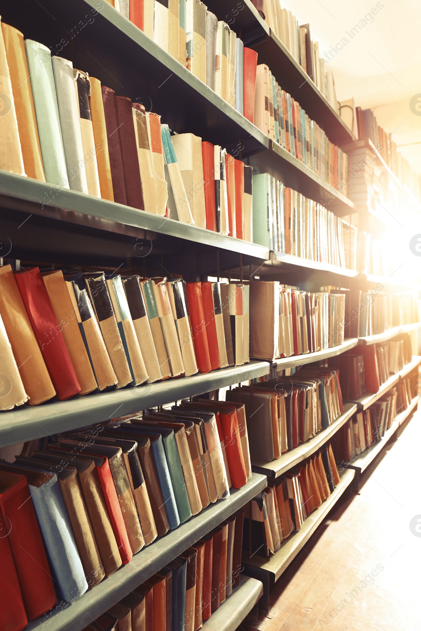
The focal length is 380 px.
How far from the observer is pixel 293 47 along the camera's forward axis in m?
1.76

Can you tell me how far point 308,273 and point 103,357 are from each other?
6.20ft

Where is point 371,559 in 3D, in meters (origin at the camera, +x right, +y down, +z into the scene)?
(0.75, 1.14, 1.75)

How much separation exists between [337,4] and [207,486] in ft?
9.78

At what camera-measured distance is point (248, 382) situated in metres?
2.33

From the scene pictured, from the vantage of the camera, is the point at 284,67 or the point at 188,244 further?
the point at 284,67

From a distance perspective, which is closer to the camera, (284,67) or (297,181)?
(284,67)

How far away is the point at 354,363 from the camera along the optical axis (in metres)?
2.69

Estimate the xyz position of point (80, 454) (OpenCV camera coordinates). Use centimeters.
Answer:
(-27, 29, 78)

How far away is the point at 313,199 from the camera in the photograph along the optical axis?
90.0 inches

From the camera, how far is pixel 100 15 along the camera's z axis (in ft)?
2.33

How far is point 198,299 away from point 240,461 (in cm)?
53

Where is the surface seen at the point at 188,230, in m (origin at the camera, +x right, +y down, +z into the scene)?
(-0.05, -0.21, 0.93)

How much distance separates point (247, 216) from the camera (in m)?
1.30

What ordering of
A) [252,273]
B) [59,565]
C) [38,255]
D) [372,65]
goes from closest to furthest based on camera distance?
[59,565]
[38,255]
[252,273]
[372,65]

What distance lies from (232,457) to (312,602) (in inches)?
31.5

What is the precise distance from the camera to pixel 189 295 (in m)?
1.04

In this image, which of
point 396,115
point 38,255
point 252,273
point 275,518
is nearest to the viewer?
point 38,255

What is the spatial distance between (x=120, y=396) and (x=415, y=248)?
474 centimetres

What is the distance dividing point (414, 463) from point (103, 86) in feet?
10.8

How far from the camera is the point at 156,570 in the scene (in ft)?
2.63

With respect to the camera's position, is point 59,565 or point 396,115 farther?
point 396,115

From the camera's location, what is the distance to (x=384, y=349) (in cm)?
337
